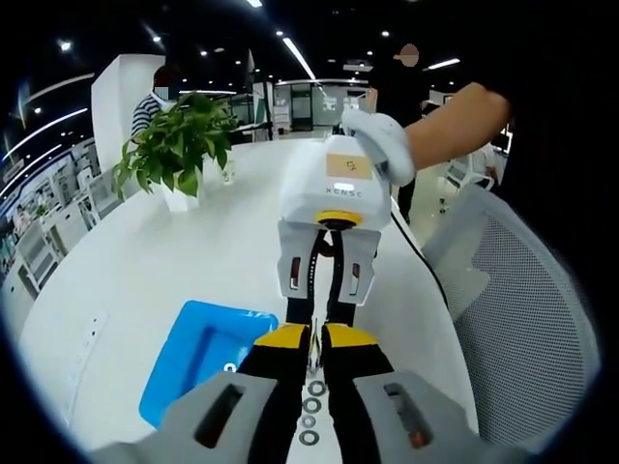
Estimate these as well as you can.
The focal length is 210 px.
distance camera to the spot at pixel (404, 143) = 11 cm
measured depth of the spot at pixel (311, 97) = 518 cm
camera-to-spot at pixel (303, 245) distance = 17 cm
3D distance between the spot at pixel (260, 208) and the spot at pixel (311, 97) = 615 cm
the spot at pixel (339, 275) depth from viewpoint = 17 cm
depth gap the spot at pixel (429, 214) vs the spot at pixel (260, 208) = 161 cm
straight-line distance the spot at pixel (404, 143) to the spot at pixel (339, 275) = 11 cm
